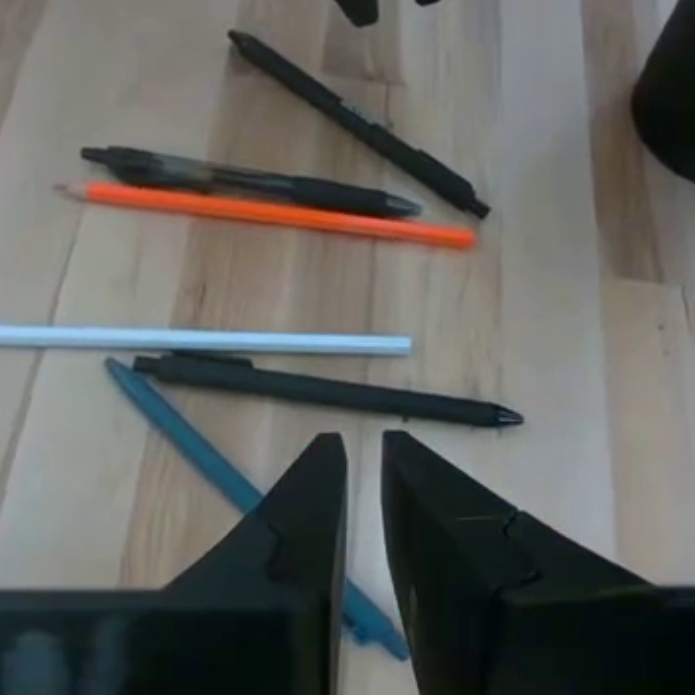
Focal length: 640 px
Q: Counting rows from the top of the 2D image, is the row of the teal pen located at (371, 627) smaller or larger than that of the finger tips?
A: Larger
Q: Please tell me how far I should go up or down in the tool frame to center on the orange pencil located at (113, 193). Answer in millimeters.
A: 22 millimeters up
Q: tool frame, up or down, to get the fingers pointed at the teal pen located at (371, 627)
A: Down
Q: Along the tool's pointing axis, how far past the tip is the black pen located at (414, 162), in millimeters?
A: Approximately 197 millimeters
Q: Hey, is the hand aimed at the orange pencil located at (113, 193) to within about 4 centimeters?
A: No
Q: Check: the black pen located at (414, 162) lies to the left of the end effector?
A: No
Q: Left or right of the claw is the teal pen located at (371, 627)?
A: Right
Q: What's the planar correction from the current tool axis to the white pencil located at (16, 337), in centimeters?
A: 11.6 centimeters to the left, 2.4 centimeters down
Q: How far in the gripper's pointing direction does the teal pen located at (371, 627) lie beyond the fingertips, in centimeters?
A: Approximately 6.9 centimeters
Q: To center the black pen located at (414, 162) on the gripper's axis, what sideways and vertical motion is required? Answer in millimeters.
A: 39 millimeters to the right, 32 millimeters up
